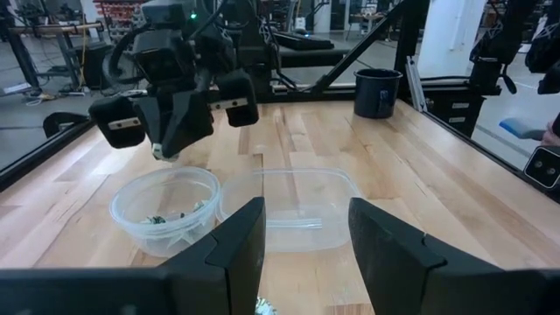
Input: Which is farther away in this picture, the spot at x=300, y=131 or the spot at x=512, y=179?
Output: the spot at x=300, y=131
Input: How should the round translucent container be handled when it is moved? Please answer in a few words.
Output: Keep it upright to avoid spilling.
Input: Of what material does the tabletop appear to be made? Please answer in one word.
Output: Wood
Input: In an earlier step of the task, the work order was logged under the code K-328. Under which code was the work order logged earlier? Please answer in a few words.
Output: The code K-328.
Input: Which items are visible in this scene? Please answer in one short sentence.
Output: A robotic arm, a round translucent container, a clear rectangular container and a dark cup-like container are visible on or around a table.
